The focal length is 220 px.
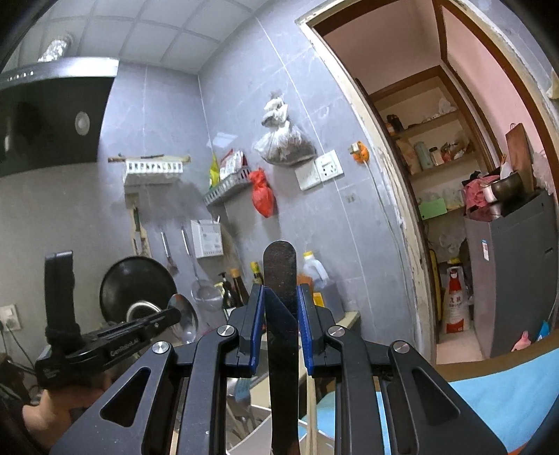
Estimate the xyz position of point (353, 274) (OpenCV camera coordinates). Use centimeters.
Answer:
(25.7, 13.6, 68.6)

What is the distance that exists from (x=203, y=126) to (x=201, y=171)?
0.32 m

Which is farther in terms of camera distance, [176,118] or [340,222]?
[176,118]

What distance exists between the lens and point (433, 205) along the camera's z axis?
4.484 feet

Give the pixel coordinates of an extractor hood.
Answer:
(52, 112)

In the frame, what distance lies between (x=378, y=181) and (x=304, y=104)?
401 millimetres

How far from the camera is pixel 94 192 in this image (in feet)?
1.98

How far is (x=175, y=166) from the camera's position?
2.552ft

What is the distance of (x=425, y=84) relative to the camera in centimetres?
123.8

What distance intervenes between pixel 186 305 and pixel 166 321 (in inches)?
1.41

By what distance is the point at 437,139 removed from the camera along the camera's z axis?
1.37 m

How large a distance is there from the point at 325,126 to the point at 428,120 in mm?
1434

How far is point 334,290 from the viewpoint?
676 millimetres

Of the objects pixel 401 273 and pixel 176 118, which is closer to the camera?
pixel 401 273

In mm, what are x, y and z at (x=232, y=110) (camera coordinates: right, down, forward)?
(-232, -628, 953)

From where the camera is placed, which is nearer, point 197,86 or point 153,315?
point 153,315

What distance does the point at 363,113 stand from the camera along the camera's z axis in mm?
584

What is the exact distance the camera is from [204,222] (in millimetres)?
882
